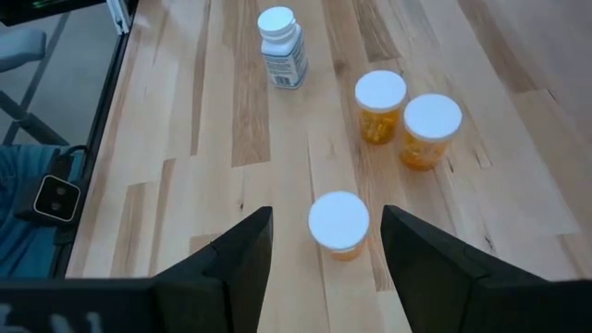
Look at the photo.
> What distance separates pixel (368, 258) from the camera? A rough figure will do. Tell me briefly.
Pixel (368, 258) lies at roughly 272 millimeters from the camera.
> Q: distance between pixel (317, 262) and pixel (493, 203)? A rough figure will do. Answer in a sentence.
The real-world distance between pixel (317, 262) and pixel (493, 203) is approximately 169 millimeters.
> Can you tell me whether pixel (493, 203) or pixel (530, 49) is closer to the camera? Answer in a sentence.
Of pixel (530, 49) and pixel (493, 203), the one nearer the lens is pixel (493, 203).
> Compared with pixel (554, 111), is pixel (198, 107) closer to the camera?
No
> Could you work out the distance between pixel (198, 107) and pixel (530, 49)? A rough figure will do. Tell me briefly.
Between pixel (198, 107) and pixel (530, 49), the distance is 405 millimeters.
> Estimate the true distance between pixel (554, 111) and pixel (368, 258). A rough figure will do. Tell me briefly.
The distance from pixel (554, 111) to pixel (368, 258) is 242 millimeters.
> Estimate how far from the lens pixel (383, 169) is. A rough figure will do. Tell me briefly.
Pixel (383, 169) is at a depth of 308 millimeters.
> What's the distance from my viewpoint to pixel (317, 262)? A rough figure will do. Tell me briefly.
The camera sees pixel (317, 262) at a depth of 279 millimeters.
